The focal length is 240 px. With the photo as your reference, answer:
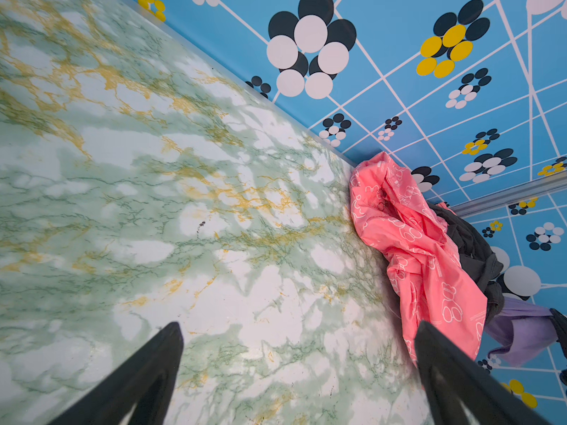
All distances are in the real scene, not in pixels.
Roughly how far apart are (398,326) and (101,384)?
0.56 metres

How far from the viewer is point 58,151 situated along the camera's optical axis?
0.23 metres

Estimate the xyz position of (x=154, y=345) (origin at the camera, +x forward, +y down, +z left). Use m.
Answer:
(0.083, 0.041, 0.042)

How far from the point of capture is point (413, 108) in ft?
1.59

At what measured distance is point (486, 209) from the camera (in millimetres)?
741

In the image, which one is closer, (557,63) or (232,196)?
(232,196)

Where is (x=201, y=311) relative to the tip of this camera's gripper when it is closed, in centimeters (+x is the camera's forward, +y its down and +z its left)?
(17.8, 5.7, 9.4)

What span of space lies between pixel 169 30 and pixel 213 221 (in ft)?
0.95

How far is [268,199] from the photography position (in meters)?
0.38

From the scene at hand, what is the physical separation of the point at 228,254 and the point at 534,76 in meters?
0.61

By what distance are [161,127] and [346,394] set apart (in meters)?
0.44

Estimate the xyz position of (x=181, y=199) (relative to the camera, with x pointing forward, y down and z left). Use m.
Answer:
(0.296, -0.017, 0.122)

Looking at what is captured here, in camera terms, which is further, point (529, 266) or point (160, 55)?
point (529, 266)

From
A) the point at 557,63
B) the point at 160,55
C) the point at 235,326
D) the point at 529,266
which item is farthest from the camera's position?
the point at 529,266

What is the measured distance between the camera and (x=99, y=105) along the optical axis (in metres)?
0.27

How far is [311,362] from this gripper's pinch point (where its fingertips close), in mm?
292

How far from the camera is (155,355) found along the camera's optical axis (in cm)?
8.3

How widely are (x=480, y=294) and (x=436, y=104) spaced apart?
14.08 inches

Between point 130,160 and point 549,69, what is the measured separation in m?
0.69

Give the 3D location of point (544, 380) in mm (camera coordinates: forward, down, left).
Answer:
(570, 389, -643)

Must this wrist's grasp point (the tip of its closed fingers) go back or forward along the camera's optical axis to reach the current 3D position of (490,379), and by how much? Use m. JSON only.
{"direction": "back", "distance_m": 0.032}

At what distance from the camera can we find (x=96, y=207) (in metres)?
0.24

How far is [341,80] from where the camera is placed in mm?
443

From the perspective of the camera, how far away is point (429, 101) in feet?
1.53

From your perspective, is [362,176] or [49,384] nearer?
[49,384]

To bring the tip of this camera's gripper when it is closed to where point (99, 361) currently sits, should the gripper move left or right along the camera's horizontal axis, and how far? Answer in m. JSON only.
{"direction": "left", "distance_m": 0.158}

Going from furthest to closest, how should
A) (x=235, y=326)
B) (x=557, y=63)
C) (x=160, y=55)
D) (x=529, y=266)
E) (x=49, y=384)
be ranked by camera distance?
1. (x=529, y=266)
2. (x=557, y=63)
3. (x=160, y=55)
4. (x=235, y=326)
5. (x=49, y=384)
